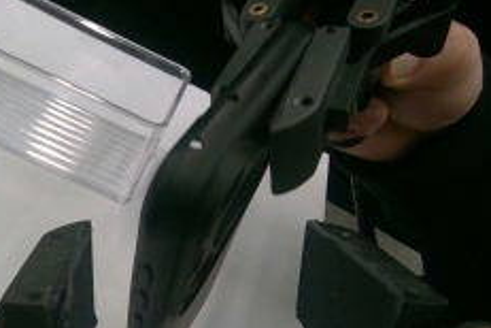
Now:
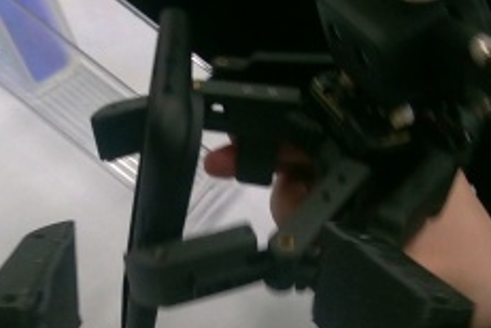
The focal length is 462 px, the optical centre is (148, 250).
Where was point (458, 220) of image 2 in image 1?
moved
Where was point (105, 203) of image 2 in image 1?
[44, 198]
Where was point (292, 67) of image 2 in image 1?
moved
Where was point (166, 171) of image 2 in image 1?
moved
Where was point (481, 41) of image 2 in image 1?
out of view
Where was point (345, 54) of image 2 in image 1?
moved
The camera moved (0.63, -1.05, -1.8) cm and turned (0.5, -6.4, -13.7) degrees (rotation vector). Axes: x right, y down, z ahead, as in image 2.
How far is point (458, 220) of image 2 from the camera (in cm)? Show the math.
Match in image 1: it moved, so can't triangulate
Depth by eye: about 18.9 cm
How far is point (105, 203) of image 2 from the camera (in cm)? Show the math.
Match in image 1: (44, 198)
Lens distortion: small
With the camera's turn undone = (44, 198) rotated by (-0.5, 6.4, 13.7) degrees = (111, 186)
Parallax in y = 186 - 203 = -17 px
Pixels from centre = 186 - 250 = -64 px
Depth = (focal length * move down - pixels from centre * move ahead) / parallax = (462 * (-1.05) - (-64) * (-1.8)) / (-17) = (-485.1 - 115.2) / (-17) = -600.3 / (-17) = 35.3 cm
